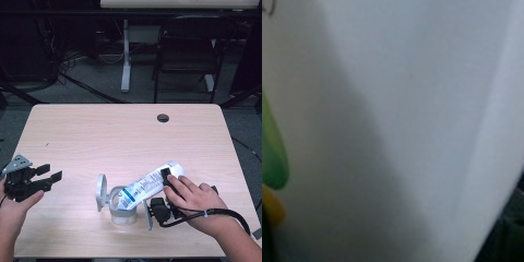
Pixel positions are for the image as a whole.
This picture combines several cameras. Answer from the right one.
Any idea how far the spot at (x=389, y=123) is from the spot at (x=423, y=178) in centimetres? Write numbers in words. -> One centimetre.
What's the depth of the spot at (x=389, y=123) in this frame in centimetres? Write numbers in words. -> Six centimetres.
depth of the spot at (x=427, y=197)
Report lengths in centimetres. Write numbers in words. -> Seven centimetres.
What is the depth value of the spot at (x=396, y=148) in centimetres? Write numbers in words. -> Six centimetres.
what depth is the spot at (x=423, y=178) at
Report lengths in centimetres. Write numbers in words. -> Seven centimetres.
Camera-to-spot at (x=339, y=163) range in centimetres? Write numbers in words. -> Seven centimetres.
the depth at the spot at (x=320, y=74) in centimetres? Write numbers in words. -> Six centimetres.
